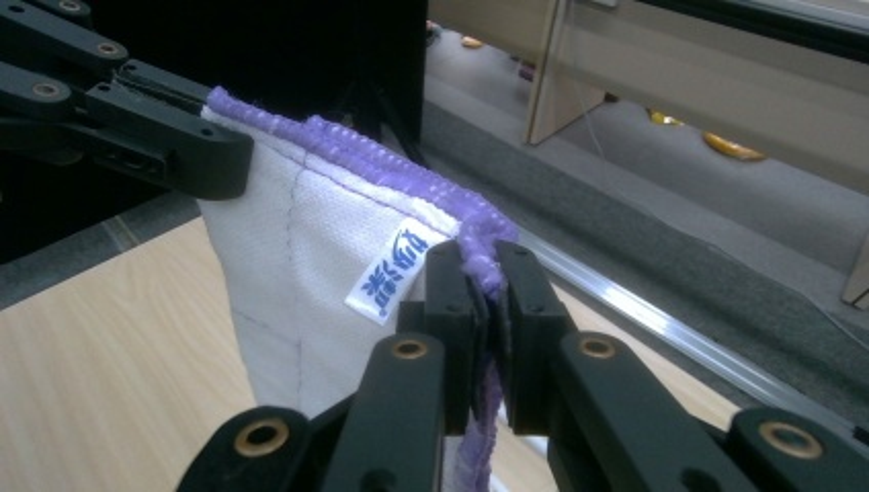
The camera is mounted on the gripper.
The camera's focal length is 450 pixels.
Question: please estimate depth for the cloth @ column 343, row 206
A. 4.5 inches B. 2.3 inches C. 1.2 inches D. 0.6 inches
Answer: A

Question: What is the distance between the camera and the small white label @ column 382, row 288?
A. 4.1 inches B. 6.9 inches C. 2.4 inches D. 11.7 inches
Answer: A

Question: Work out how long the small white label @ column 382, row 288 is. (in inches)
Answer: 1.0 inches.

